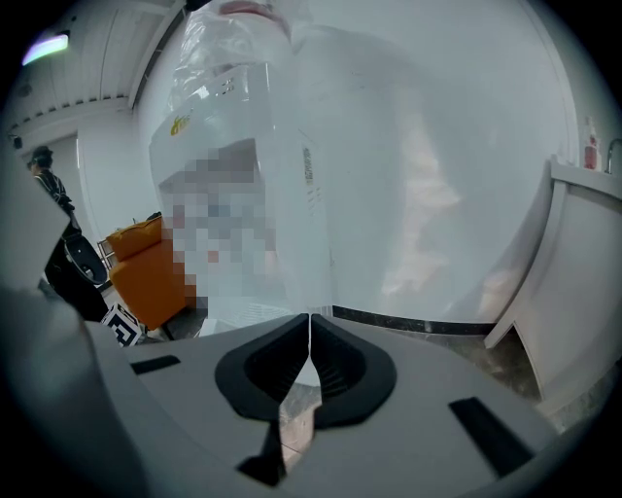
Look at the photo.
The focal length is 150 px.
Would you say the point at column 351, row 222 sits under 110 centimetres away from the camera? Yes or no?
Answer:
yes
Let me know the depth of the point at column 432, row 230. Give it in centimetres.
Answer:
38.6 centimetres
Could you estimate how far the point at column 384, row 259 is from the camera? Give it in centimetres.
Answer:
49.4 centimetres
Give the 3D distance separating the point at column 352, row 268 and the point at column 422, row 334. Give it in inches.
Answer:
20.7 inches
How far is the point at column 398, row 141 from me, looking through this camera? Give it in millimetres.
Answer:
324 millimetres
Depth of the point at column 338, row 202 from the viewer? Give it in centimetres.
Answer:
47.2 centimetres
